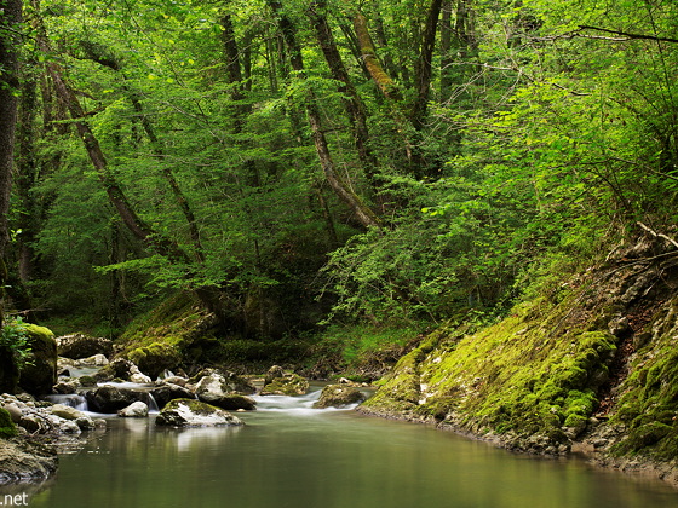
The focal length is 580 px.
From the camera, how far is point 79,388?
12.0 meters

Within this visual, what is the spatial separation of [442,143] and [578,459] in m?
9.88

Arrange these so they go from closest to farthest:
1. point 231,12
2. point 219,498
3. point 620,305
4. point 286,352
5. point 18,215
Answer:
point 219,498 < point 620,305 < point 231,12 < point 286,352 < point 18,215

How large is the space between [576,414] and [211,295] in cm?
1408

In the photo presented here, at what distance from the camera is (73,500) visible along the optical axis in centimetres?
475

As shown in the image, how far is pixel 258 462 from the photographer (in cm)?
643

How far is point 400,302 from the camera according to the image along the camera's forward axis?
565 inches

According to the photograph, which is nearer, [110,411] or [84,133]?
[110,411]

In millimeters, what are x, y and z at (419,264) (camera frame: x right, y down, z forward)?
(1860, 237, 13398)

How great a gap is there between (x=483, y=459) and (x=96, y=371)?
11869 mm

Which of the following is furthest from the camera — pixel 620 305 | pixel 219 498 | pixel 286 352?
pixel 286 352

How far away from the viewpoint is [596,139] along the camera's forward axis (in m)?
5.74

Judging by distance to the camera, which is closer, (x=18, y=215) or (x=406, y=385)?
(x=406, y=385)

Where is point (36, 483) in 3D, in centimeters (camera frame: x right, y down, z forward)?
(-268, 204, 513)

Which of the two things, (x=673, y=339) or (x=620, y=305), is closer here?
(x=673, y=339)

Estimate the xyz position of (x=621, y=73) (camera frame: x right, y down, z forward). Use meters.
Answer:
(3.07, -1.96, 6.31)

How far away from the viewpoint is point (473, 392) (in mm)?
8493

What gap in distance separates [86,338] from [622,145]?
17.7m

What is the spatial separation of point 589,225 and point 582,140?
178 centimetres

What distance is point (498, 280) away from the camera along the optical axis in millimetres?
11544

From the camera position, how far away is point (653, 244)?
665 centimetres

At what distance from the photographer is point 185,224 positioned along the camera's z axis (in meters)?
17.6

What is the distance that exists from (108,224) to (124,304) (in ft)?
16.5
